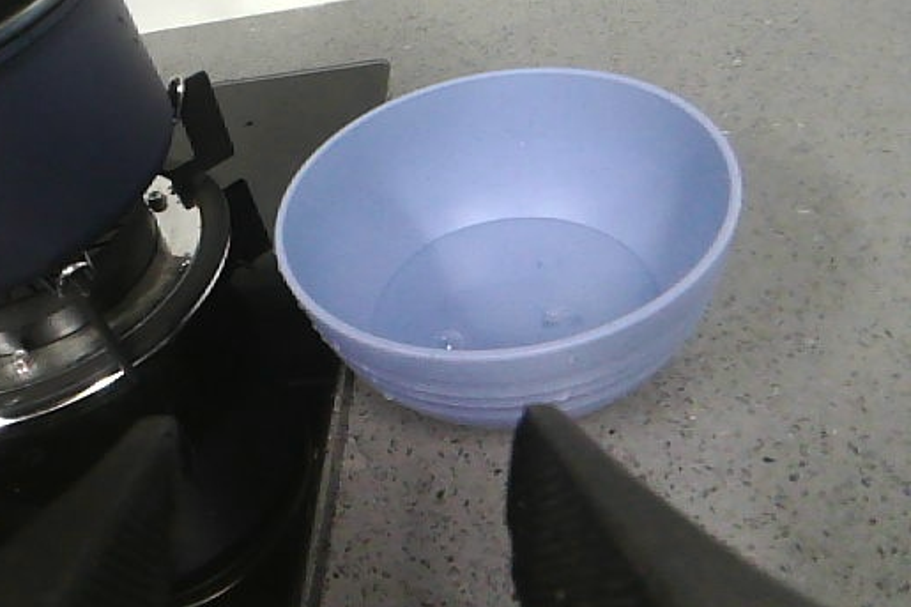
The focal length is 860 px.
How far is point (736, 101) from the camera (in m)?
0.411
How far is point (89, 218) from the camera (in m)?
0.329
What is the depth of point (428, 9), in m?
0.554
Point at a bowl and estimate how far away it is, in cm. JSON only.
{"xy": [505, 245], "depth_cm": 35.1}
